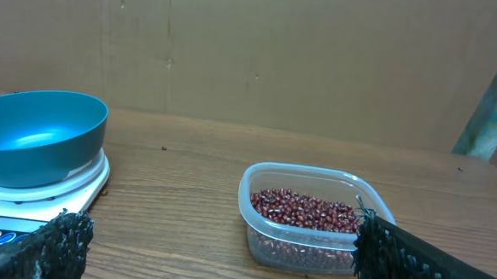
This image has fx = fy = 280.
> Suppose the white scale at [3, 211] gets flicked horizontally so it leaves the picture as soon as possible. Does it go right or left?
left
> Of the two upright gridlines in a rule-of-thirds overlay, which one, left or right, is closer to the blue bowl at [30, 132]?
left
